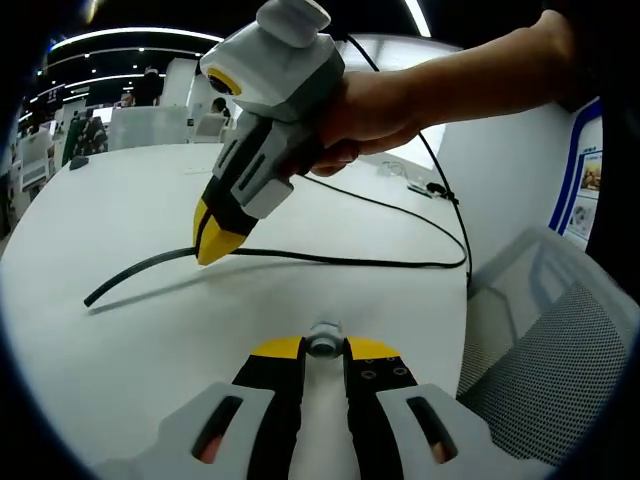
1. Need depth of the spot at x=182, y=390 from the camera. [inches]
Looks like 3 in.
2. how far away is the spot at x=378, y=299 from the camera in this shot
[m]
Roughly 0.20 m from the viewpoint.
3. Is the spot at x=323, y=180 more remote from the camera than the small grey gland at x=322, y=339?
yes
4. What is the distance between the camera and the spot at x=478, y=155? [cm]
About 163 cm from the camera.
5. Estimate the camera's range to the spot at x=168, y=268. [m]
Depth: 0.15 m.
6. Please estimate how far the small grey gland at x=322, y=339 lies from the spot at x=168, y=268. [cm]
15 cm
